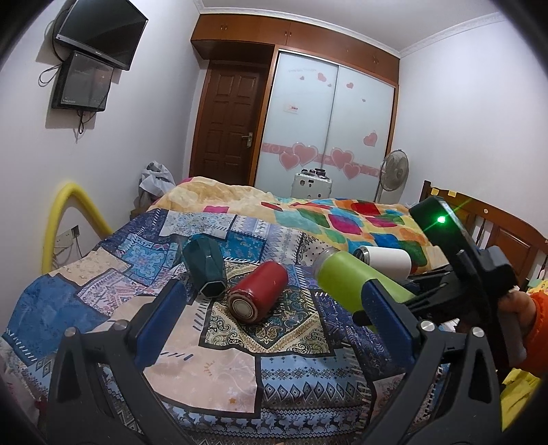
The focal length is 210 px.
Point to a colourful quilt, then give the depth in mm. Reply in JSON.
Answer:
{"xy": [342, 222], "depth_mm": 956}

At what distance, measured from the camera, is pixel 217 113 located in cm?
255.0

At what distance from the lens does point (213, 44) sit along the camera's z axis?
1.77 m

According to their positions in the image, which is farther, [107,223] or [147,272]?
[107,223]

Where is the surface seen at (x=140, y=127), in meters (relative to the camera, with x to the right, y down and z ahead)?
(-1.140, -0.792, 1.397)

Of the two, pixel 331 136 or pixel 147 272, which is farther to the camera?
pixel 331 136

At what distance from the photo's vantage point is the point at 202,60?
2.22 metres

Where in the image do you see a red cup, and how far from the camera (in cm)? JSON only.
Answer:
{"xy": [258, 295], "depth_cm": 27.2}

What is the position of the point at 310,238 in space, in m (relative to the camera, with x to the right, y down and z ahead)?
(0.124, 0.060, 0.710)

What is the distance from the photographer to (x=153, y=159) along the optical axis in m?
1.79

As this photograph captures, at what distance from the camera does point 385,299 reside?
0.284ft

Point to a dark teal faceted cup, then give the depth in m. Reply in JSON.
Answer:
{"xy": [203, 270], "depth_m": 0.313}

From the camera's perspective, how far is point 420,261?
814 millimetres

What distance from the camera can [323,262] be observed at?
0.893 feet

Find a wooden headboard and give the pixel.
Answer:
(506, 232)

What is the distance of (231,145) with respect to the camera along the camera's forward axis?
8.875ft

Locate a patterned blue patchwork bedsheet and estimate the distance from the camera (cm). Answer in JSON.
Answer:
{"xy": [102, 301], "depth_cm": 30.7}

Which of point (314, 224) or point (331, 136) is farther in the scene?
point (331, 136)

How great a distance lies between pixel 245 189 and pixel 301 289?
0.84 m

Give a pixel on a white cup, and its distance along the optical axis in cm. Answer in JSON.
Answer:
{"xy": [386, 262], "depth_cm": 40.7}

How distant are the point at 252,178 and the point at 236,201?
55.19 inches

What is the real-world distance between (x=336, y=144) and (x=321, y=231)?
172.1 cm

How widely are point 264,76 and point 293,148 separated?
1261mm
